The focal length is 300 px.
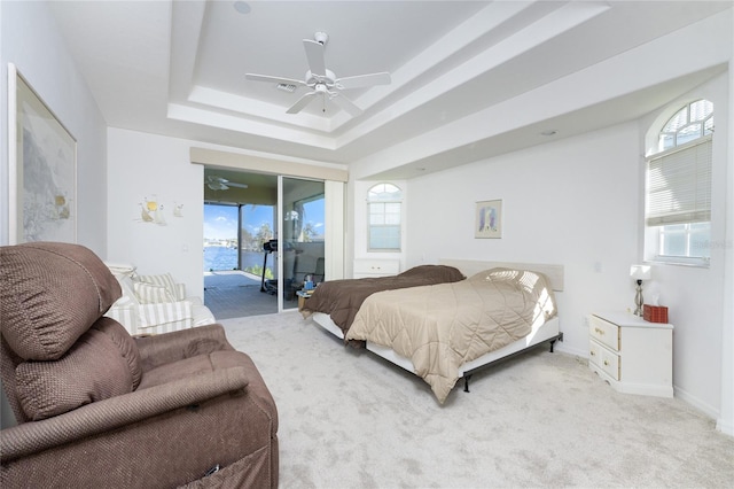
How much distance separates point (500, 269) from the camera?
378 centimetres

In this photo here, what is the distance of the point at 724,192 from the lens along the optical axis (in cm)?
205

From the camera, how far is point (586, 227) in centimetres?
325

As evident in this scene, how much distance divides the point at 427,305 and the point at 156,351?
1.98 metres

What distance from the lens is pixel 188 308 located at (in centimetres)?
274

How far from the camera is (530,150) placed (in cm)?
372

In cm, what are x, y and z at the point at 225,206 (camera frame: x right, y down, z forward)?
(-471, -128, 1013)

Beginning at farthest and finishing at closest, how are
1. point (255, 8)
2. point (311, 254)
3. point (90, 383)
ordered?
point (311, 254)
point (255, 8)
point (90, 383)

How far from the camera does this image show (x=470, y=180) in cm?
442

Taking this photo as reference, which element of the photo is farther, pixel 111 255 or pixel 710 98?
pixel 111 255

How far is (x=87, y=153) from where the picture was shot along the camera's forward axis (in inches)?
113

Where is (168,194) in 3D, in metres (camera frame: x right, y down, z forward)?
(-2.82, -0.71, 4.31)

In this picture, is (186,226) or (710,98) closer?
(710,98)

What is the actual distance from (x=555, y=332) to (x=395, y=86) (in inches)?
127

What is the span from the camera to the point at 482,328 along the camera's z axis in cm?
251

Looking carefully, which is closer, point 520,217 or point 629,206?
point 629,206

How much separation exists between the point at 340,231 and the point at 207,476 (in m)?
4.82

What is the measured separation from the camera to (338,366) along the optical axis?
117 inches

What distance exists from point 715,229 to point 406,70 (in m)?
2.82

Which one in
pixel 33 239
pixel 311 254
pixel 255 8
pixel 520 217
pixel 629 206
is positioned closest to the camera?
pixel 33 239

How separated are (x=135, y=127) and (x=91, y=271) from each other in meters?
3.66

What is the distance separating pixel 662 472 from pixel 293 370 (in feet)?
8.58

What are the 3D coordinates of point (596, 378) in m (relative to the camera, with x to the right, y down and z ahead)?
(2.07, 1.20, 2.74)
